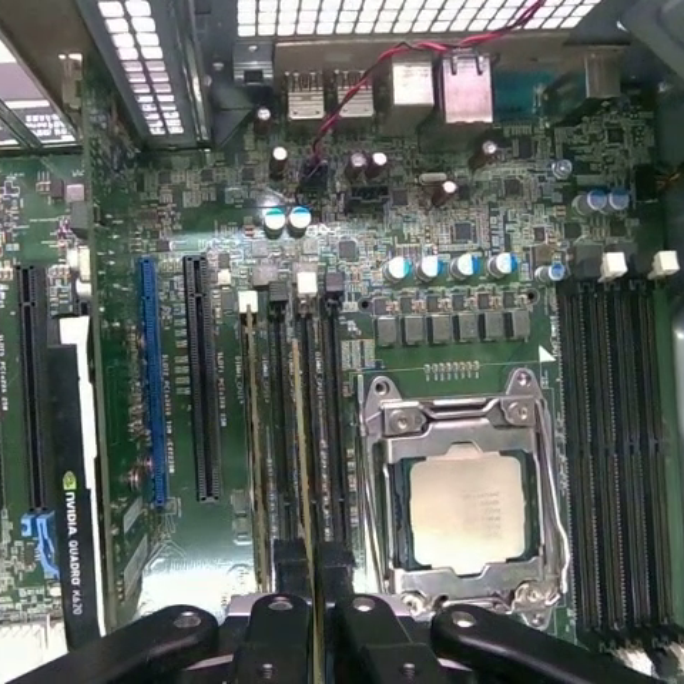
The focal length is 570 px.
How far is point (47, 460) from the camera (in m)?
0.208
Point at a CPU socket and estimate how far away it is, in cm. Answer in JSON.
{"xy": [466, 527], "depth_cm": 21.1}
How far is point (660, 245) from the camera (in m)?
0.224
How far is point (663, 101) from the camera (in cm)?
22.1
